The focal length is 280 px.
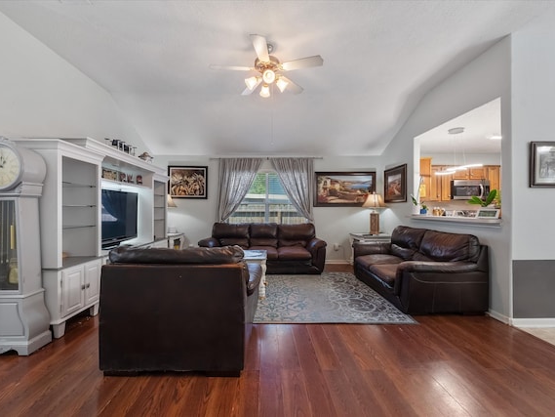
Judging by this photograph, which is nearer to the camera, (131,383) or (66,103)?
(131,383)

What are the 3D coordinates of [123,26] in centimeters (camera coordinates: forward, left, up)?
(286, 162, 190)

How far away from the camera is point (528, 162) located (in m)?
3.08

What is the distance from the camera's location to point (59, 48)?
10.2 feet

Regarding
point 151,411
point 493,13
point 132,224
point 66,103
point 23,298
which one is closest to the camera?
point 151,411

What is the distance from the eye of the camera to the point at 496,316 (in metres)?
3.20

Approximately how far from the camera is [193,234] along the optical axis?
249 inches

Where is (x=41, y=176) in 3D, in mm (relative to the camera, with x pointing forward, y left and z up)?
(2430, 2127, 290)

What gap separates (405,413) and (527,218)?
2599 mm

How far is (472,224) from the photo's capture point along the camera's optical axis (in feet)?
11.6

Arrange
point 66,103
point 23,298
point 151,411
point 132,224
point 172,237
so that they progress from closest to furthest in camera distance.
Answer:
point 151,411, point 23,298, point 66,103, point 132,224, point 172,237

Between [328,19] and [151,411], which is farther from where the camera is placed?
[328,19]

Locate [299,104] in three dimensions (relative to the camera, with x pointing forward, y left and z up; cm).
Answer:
(468, -37, 175)

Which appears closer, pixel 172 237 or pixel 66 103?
pixel 66 103

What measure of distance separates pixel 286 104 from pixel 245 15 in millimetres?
2024

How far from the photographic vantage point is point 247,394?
1845 millimetres

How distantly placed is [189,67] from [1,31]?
182cm

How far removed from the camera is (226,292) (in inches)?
79.5

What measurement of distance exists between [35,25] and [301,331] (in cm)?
412

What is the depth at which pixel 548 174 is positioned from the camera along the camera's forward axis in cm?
307

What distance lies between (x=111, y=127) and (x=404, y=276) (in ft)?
15.7

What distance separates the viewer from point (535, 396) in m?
1.89

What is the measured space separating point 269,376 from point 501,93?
374 cm
